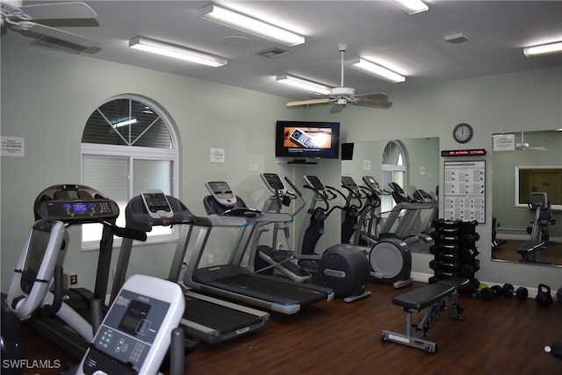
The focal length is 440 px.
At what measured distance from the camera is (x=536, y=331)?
4.29 meters

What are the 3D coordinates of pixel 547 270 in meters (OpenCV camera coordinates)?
(3.37, 1.04, 5.50)

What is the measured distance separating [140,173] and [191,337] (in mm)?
2670

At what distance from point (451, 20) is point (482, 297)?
338 cm

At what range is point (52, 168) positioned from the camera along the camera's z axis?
4.80m

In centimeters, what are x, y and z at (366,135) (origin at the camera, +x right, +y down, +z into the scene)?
(138, -84, 704)

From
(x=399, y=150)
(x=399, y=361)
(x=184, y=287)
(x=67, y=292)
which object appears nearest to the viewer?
(x=399, y=361)

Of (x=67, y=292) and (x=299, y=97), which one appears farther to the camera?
(x=299, y=97)

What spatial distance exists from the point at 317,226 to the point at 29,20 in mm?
4709

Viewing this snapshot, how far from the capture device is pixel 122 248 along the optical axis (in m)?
4.28

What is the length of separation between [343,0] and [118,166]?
11.6 ft

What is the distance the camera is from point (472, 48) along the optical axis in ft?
15.4

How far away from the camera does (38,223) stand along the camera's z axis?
2.71 meters

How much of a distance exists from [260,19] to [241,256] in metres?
3.12

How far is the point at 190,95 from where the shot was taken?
6.07 meters

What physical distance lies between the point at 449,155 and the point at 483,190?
668mm

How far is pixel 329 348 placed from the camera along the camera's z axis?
3857 millimetres

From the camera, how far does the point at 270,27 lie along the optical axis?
12.9 feet

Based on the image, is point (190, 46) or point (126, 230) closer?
point (126, 230)

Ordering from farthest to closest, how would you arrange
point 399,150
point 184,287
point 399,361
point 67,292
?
1. point 399,150
2. point 184,287
3. point 67,292
4. point 399,361

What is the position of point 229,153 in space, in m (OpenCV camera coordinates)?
(-0.78, -0.52, 6.59)

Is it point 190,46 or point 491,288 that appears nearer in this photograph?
point 190,46

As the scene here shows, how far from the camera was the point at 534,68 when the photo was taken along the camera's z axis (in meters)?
5.47
